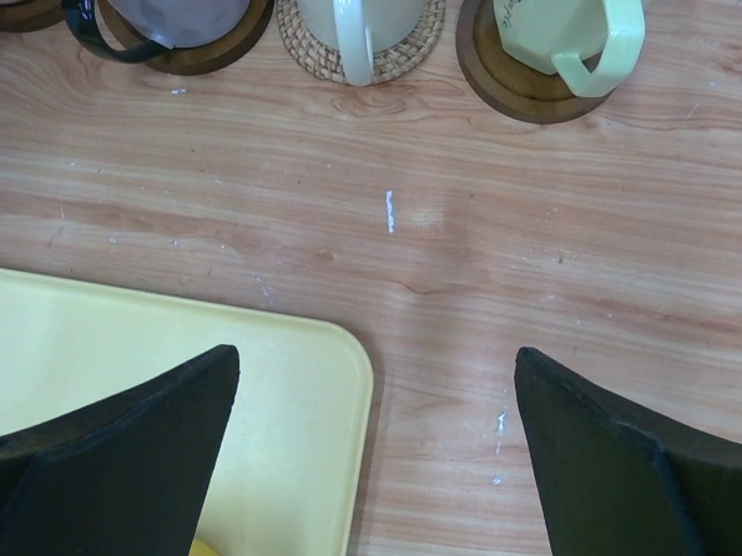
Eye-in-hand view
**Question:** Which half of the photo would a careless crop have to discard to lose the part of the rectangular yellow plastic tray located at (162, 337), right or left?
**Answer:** Left

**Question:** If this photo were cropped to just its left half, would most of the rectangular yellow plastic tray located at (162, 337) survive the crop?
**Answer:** Yes

